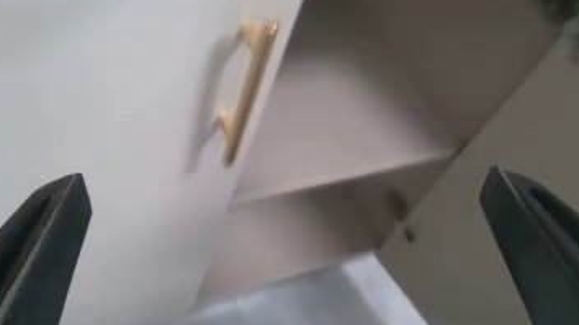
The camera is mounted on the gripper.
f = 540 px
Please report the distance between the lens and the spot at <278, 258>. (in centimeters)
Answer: I'd estimate 90.0cm.
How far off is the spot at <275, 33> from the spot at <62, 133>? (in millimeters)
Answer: approx 158mm
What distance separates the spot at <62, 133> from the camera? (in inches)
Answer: It's 13.8in away.
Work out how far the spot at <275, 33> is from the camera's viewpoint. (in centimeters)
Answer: The depth is 36.8cm.
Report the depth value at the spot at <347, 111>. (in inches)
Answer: Roughly 30.0in.
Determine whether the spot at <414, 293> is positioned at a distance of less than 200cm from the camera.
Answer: Yes.
